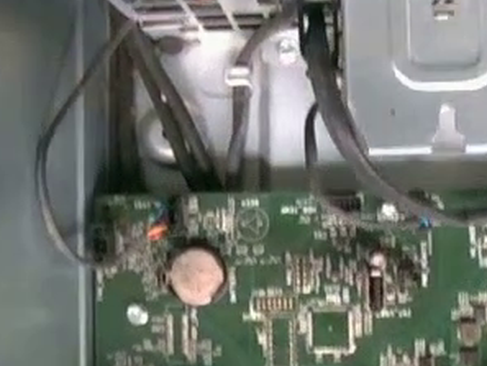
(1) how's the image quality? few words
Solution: Blurry and low-res, but adequately lit
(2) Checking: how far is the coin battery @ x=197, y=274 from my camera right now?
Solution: 237 millimetres.
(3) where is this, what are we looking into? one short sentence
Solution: It's the inside of an open metal computer case with a green circuit board in it.
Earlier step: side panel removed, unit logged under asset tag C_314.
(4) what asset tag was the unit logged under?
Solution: C_314
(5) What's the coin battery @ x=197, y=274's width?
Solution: 22 millimetres.
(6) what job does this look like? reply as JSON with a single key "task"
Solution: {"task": "working on or disassembling the inside of a desktop computer"}
